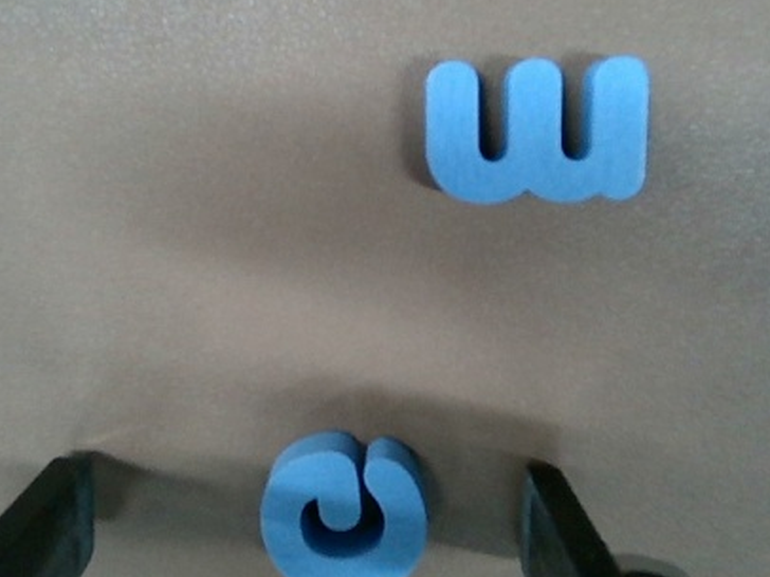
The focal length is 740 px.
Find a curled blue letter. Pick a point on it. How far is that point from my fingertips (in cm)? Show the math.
Where the fingertips would meet: at (308, 498), depth ≈ 16.4 cm
Curled blue letter: at (342, 507), depth ≈ 13.8 cm
Forward = object depth − fingertip depth = 13.8 − 16.4 = -2.6 cm
Right of the fingertips ≈ 0.8 cm
Down from the fingertips ≈ -0.8 cm
Distance = √(forward² + right² + down²) = √((-2.6)² + 0.8² + (-0.8)²) = 2.8 cm
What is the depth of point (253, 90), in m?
0.13
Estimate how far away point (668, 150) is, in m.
0.13
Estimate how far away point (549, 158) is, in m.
0.12
